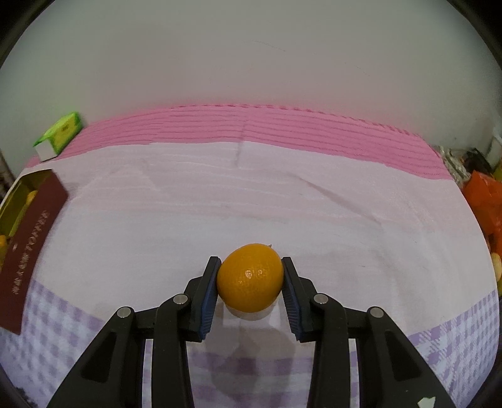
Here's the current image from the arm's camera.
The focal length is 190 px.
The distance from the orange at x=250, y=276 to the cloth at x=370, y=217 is 16 centimeters.
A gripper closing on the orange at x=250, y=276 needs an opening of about 4 centimeters.
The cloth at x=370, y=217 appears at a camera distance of 18 centimeters.
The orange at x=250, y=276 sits 10 centimeters from the camera.
